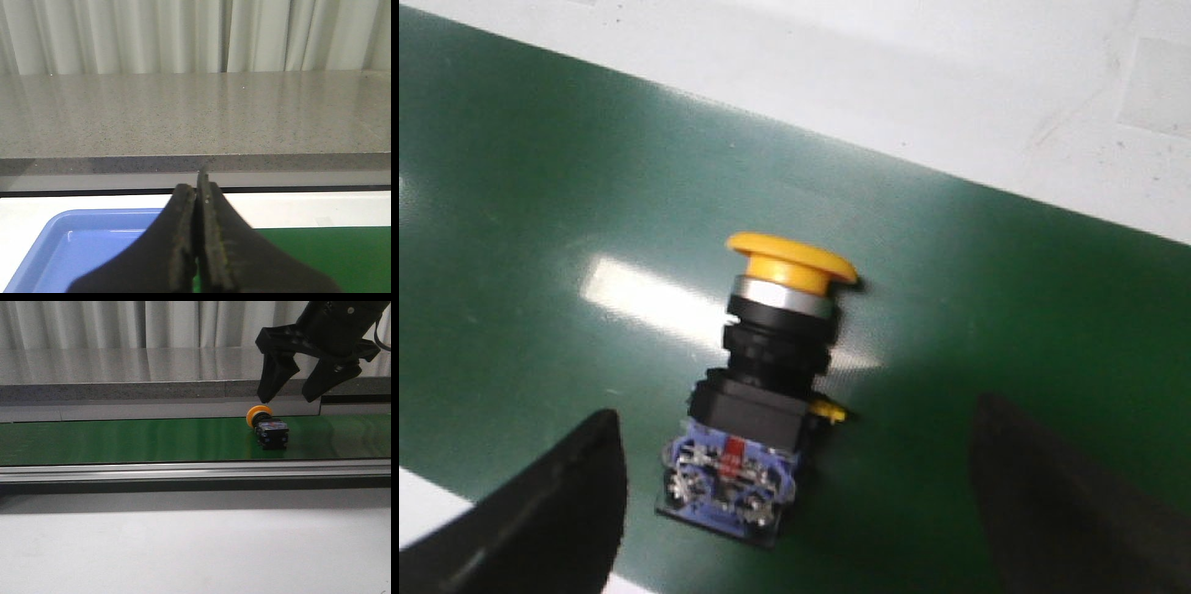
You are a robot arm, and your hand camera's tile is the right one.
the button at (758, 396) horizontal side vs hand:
Left.
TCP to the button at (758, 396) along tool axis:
0.036 m.
